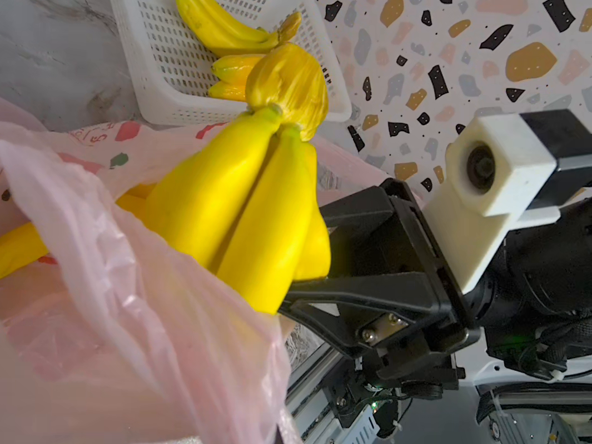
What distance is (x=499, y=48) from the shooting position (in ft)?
2.21

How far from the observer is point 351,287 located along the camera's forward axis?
179 mm

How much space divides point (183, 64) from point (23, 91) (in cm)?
21.5

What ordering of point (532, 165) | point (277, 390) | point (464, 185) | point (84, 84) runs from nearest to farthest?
point (277, 390), point (532, 165), point (464, 185), point (84, 84)

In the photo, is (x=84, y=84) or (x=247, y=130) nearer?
(x=247, y=130)

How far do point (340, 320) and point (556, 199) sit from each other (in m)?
0.11

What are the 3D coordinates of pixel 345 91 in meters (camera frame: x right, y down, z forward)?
(0.073, -0.193, 0.606)

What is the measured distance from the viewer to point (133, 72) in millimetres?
436

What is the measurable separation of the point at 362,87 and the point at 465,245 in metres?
0.67

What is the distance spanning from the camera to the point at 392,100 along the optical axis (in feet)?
2.58

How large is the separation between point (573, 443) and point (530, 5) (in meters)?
1.05

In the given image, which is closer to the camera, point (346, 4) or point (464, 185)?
point (464, 185)

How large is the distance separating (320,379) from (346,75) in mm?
584

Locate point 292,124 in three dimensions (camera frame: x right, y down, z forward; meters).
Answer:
(-0.003, -0.040, 0.167)

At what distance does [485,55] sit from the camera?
68.5cm

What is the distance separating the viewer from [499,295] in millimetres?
254

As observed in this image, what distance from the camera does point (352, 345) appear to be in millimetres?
209

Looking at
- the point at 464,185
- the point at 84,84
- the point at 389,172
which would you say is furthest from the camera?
the point at 389,172

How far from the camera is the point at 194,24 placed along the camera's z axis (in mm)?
520

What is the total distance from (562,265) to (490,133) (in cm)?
11.0

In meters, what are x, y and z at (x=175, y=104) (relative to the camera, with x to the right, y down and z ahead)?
(-0.125, -0.112, 0.372)

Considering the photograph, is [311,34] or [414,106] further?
[414,106]

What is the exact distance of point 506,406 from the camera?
30.73 inches
